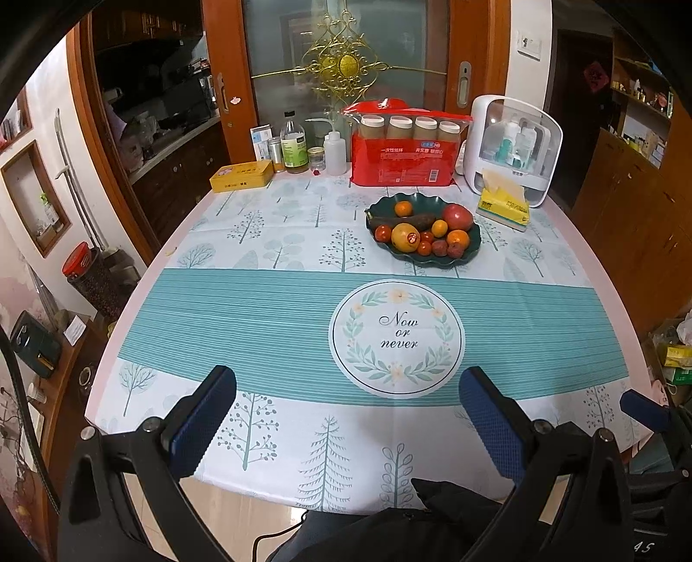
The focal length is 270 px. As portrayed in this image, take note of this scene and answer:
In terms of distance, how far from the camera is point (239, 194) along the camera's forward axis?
693 millimetres

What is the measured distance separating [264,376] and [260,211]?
432 mm

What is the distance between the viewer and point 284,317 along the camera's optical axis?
1.349ft

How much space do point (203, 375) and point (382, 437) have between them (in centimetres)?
26.8

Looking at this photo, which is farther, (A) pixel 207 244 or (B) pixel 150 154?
(B) pixel 150 154

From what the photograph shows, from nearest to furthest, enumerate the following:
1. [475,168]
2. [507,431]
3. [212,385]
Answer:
[507,431] → [212,385] → [475,168]

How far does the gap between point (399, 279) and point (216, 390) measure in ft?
1.301

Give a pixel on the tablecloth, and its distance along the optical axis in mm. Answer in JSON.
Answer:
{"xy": [259, 311], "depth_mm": 420}

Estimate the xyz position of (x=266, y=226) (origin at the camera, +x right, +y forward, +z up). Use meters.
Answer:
(-0.177, 0.571, 0.150)

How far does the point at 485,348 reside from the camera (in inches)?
14.10

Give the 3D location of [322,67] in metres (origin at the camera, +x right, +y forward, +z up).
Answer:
(-0.066, 0.580, 0.673)

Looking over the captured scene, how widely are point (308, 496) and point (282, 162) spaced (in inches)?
32.88

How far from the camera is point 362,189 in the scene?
26.35 inches

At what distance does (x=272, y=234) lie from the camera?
1.805 ft

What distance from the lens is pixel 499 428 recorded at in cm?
7.2

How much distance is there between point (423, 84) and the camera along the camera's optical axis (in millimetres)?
612

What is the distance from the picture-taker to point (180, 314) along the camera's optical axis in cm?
42.0

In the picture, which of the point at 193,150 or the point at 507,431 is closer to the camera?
the point at 507,431
